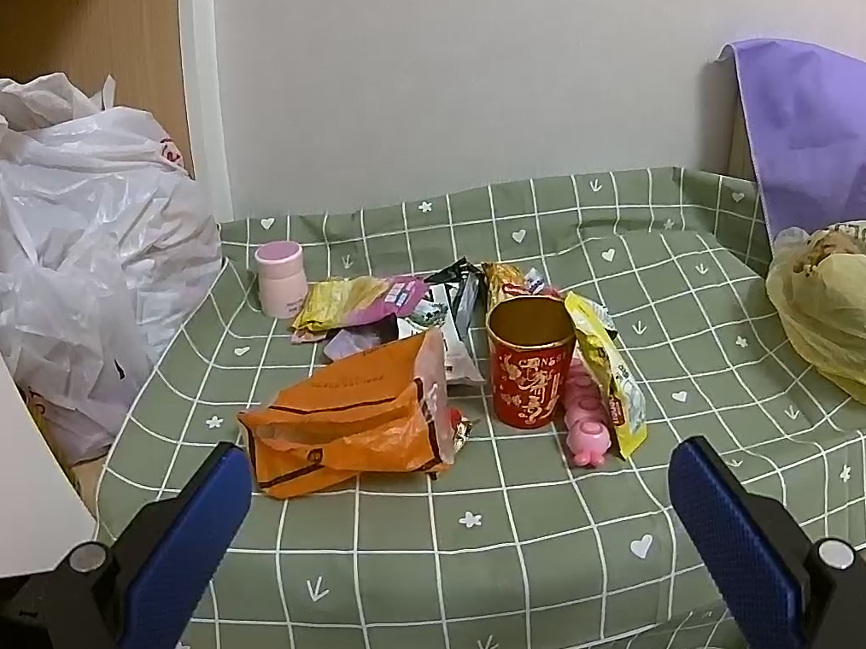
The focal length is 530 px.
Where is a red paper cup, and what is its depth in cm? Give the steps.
Position in the image: (527, 324)
Endpoints: (528, 295), (536, 427)
Size in the image = sqrt((536 - 528)^2 + (427 - 295)^2) = 132 px
Physical size: about 9.6 cm
Distance from the camera = focal length * physical size / size in the image = 530 * 9.6 / 132 = 38.5 cm
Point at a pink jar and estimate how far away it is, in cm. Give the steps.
Position in the image: (280, 266)
Endpoints: (277, 240), (287, 318)
Size in the image = sqrt((287 - 277)^2 + (318 - 240)^2) = 79 px
Physical size: about 7.8 cm
Distance from the camera = focal length * physical size / size in the image = 530 * 7.8 / 79 = 52.3 cm
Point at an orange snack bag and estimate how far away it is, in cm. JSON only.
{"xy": [370, 413], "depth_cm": 29.1}
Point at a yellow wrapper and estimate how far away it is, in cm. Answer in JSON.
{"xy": [622, 394], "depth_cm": 33.6}
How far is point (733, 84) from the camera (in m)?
0.537
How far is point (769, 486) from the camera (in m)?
0.290
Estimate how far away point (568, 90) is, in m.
0.534
